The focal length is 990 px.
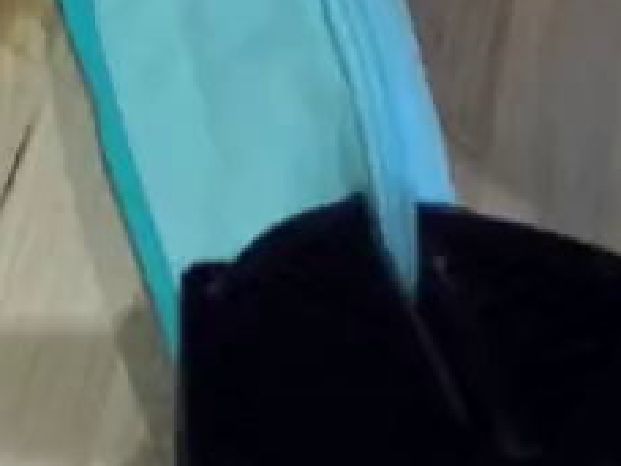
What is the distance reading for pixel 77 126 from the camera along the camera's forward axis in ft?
0.945

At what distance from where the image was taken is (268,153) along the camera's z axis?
202 mm

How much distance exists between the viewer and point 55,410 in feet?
0.879

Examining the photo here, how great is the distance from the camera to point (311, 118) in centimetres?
19.8

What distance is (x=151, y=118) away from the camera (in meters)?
0.216

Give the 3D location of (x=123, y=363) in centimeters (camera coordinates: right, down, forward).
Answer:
(-5.2, 3.6, 27.5)

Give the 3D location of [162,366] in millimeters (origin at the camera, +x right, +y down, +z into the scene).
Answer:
(-42, 37, 277)

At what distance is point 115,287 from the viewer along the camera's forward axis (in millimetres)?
279

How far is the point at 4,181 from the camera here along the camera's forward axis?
28.0 centimetres

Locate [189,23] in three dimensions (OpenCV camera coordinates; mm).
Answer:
(-26, -45, 208)

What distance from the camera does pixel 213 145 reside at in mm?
208

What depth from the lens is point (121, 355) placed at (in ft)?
0.903
